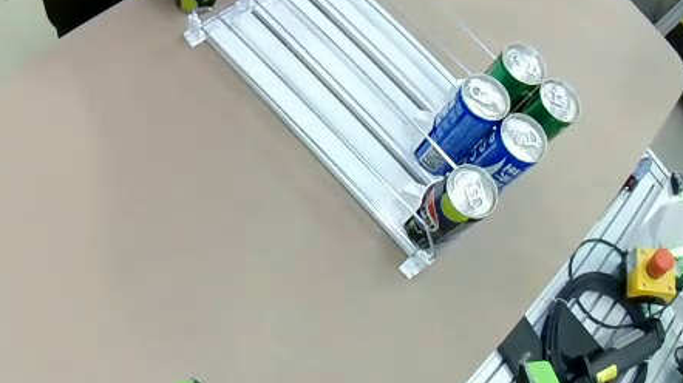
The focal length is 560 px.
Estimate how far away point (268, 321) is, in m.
0.544
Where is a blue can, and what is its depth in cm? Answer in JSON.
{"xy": [513, 147], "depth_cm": 49.5}
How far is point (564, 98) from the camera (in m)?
0.529
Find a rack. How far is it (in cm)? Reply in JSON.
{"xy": [348, 76], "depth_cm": 64.1}
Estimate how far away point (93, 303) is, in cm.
51.2
